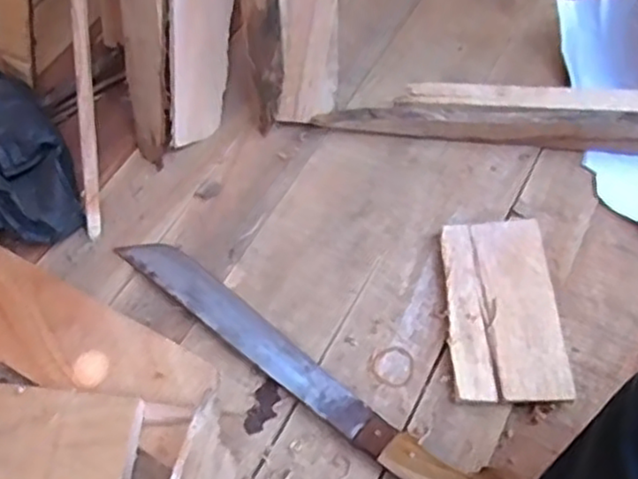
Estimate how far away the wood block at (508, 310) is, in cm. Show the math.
Edge pixels: (493, 222), (516, 403)
Real size: about 16.8 cm
Size in the image = sqrt((516 - 493)^2 + (403 - 222)^2) = 182 px
Focal length: about 700 px
Distance = focal length * real size / size in the image = 700 * 16.8 / 182 = 64.6 cm
